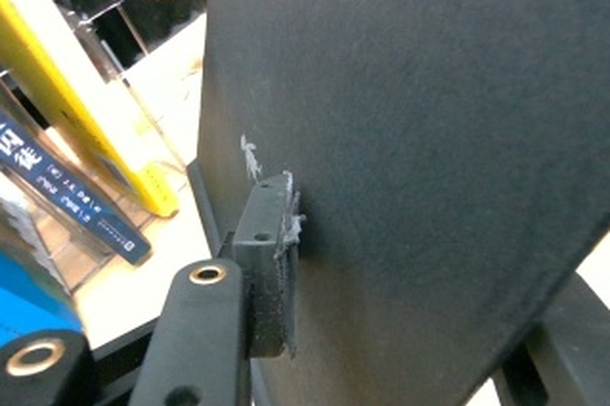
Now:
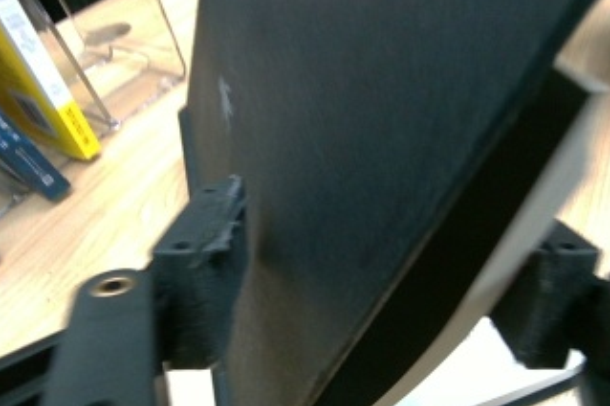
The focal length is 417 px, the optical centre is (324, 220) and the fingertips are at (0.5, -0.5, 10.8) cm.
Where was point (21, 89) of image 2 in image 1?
[103, 152]
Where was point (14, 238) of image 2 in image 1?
[100, 304]
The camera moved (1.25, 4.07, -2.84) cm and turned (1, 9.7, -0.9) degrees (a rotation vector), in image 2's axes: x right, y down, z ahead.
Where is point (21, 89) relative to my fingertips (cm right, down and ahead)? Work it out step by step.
Match in image 1: (103, 152)
Lens distortion: small
Without the rotation = (103, 152) rotated by (-1, -9.7, 0.9) degrees = (5, 148)
Parallax in y = 148 − 89 = 59 px
Pixels from centre = 148 − 220 = -72 px
Depth = (focal length × move down − pixels from centre × move ahead) / parallax = (417 × 4.07 − (-72) × (-2.84)) / 59 = (1697.19 − 204.48) / 59 = 1492.71 / 59 = 25.3 cm
Right of the camera ≈ -18.6 cm
Down from the camera ≈ -8.1 cm
From the fingertips = (right, down, depth) − fingertips = (-18.6, -8.1, 25.3) − (0.5, -0.5, 10.8) = (-19.1, -7.6, 14.5) cm
Between the fingers? no
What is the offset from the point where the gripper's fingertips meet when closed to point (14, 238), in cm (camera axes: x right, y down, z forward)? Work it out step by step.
Match in image 1: (100, 304)
Lens distortion: small
Without the rotation = (100, 304) rotated by (-1, -9.7, 0.9) degrees = (-4, 317)
Parallax in y = 317 − 238 = 79 px
Pixels from centre = 317 − 220 = 97 px
Depth = (focal length × move down − pixels from centre × move ahead) / parallax = (417 × 4.07 − 97 × (-2.84)) / 79 = (1697.19 − (-275.48)) / 79 = 1972.67 / 79 = 25.0 cm
Right of the camera ≈ -18.8 cm
Down from the camera ≈ 1.1 cm
From the fingertips = (right, down, depth) − fingertips = (-18.8, 1.1, 25.0) − (0.5, -0.5, 10.8) = (-19.3, 1.6, 14.2) cm
Between the fingers? no
